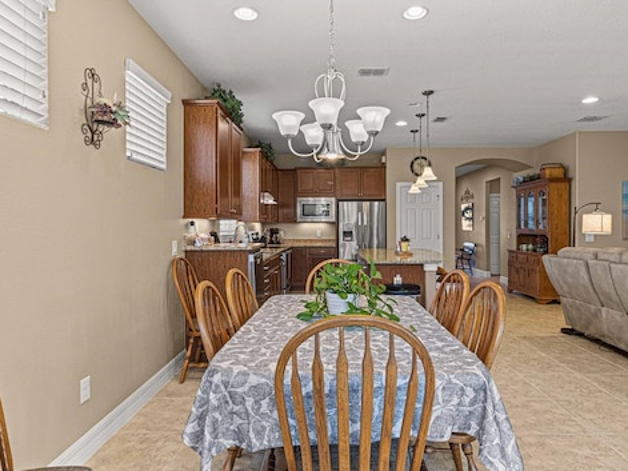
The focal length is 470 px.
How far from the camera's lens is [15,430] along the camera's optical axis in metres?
1.98

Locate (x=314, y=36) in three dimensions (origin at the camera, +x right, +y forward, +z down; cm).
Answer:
(0, 349, -149)

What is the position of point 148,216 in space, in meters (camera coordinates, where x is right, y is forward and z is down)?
(-1.17, 3.36, -0.13)

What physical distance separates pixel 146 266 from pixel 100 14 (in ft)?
5.27

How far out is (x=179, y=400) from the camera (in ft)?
10.9

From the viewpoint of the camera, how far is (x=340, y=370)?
4.35 feet

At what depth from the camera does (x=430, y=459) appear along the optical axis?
242cm

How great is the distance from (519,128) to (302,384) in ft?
21.0

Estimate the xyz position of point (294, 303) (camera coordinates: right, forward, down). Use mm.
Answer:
(-121, 2900, 421)

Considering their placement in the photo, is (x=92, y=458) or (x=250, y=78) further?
(x=250, y=78)

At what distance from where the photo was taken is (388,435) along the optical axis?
4.48 feet

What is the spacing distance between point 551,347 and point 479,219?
24.0 ft

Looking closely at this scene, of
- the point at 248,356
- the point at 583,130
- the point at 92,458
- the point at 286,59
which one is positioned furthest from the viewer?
the point at 583,130

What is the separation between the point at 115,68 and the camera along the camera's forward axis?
2831mm

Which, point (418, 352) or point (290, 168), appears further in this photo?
point (290, 168)

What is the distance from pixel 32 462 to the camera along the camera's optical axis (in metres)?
2.09

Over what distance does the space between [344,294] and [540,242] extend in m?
6.35

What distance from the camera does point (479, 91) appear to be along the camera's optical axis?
193 inches

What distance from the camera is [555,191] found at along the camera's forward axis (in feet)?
23.2

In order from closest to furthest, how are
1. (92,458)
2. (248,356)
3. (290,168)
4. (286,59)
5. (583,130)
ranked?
1. (248,356)
2. (92,458)
3. (286,59)
4. (583,130)
5. (290,168)

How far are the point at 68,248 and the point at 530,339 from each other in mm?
4489

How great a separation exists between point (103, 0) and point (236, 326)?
1.98m

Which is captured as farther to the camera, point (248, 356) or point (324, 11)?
point (324, 11)
